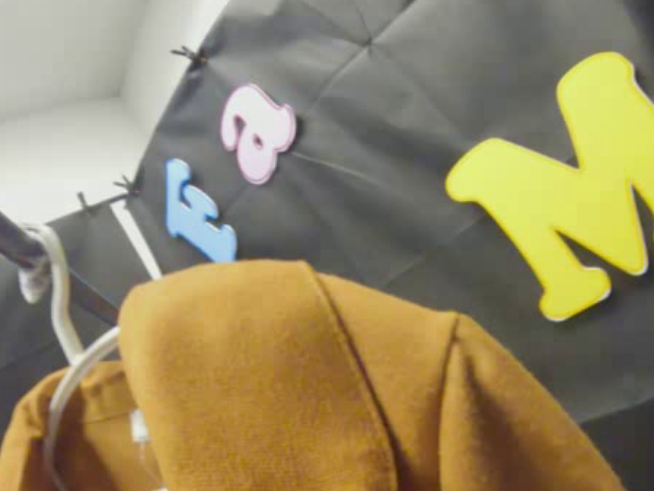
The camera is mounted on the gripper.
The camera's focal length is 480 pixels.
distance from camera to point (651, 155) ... 44.8 centimetres
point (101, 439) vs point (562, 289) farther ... Point (562, 289)
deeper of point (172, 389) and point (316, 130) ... Point (316, 130)
